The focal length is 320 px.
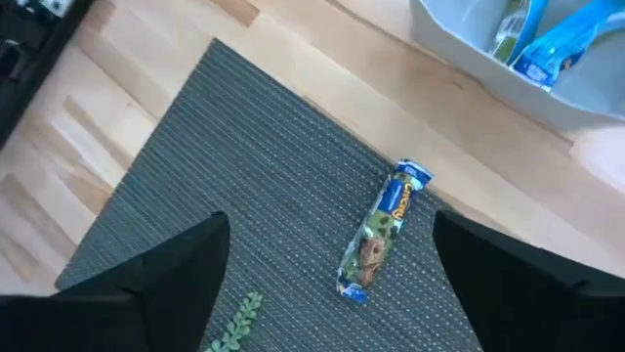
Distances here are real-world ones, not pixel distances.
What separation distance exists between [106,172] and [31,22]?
0.194 m

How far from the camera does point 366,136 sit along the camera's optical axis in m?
0.304

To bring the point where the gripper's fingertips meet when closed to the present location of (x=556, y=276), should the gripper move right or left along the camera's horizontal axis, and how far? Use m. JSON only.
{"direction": "right", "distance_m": 0.040}

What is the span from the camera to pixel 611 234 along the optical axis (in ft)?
0.824

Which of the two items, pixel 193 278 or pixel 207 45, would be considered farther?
pixel 207 45

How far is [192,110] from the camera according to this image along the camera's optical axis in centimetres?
35.2

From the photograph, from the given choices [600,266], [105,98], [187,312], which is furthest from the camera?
[105,98]

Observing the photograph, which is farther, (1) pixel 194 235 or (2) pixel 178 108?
(2) pixel 178 108

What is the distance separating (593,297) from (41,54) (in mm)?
537

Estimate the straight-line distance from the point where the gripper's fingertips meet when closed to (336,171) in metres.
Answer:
0.201

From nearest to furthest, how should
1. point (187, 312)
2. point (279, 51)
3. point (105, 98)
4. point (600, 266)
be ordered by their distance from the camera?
1. point (187, 312)
2. point (600, 266)
3. point (279, 51)
4. point (105, 98)

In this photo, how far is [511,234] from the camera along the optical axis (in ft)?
0.883

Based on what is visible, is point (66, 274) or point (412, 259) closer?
point (412, 259)

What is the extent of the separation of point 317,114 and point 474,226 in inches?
9.41

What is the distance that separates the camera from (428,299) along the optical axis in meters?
0.283

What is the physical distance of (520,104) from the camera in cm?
25.9

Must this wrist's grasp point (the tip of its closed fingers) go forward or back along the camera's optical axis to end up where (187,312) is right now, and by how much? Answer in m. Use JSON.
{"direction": "back", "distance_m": 0.035}

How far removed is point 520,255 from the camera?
0.240 ft

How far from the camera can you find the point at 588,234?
0.837ft

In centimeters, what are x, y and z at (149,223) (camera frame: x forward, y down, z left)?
(35.8, 5.7, 18.2)

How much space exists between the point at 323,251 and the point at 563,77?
25.7 cm

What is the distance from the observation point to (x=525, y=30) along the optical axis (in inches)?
9.73

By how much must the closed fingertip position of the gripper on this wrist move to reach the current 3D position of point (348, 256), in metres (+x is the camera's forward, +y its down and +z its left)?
(0.173, 0.056, -0.023)

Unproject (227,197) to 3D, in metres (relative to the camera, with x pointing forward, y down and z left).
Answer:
(0.336, 0.025, 0.088)

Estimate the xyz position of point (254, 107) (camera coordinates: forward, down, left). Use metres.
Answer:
(0.334, -0.069, 0.059)

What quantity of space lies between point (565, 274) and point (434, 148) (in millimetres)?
235

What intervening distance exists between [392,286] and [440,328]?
0.054 meters
